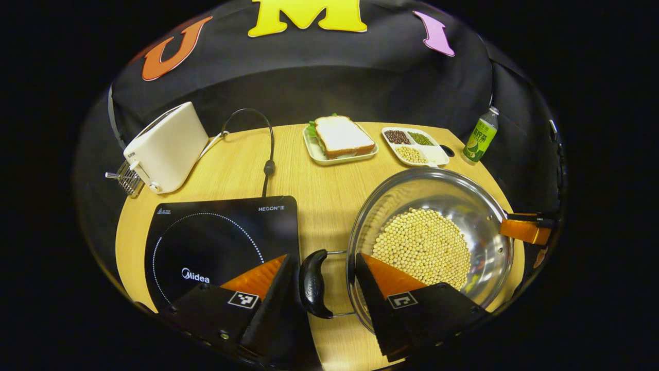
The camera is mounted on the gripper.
Operator: More than 6 inches between the camera and the plate near (316,152)? Reply YES or NO.
Robot: YES
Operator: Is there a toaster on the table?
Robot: Yes, a white one.
Operator: Along the viewing direction, how far away is the steel pot near (412,196)?
Robot: Around 9.1 inches
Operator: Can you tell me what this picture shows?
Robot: A gripper's two jaws reach over a wooden table with a black cooktop, a metal pot of pale yellow beans, a toaster, a sandwich, a divided tray of beans and a green bottle, with colorful letters on the black backdrop behind.
Operator: i need the depth for the black induction cooktop near (216,237)
Robot: Around 6.3 inches
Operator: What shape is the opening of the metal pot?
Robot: The opening of the metal pot is round.
